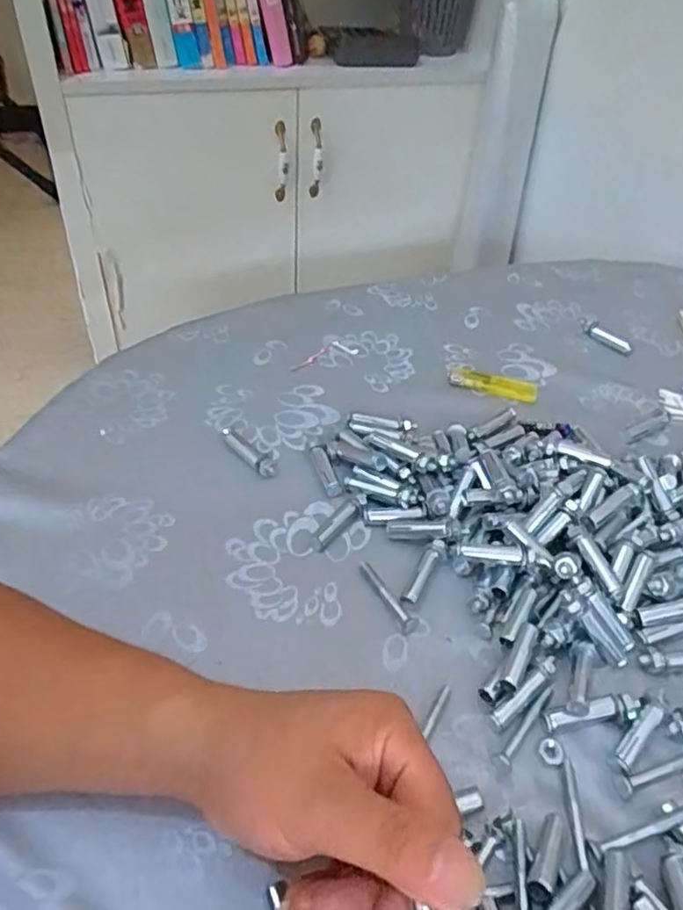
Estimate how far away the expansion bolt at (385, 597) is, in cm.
41.5
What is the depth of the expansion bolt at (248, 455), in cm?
49.3
